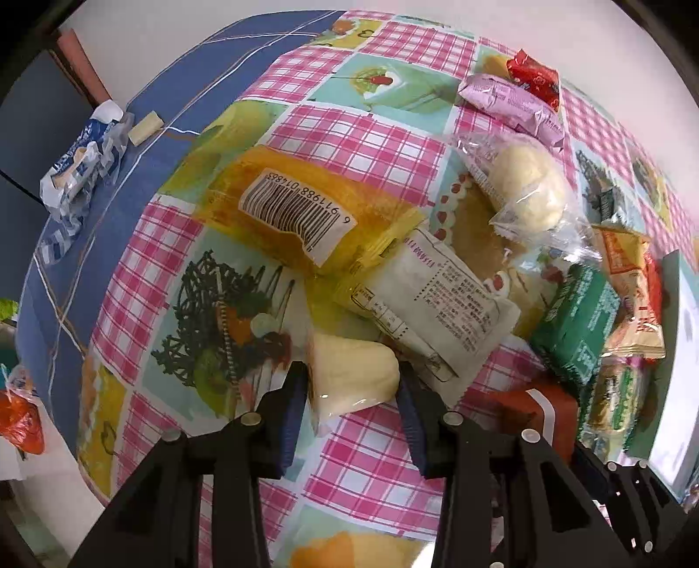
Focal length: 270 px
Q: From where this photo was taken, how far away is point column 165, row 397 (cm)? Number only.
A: 11.9
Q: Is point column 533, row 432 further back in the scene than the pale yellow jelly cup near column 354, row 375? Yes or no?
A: no
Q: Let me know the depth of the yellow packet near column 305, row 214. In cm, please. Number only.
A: 12.6
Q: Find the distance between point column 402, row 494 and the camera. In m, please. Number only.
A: 0.108
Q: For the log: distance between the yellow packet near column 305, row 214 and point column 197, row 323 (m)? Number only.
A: 0.081
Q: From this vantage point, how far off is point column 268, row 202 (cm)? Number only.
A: 13.0
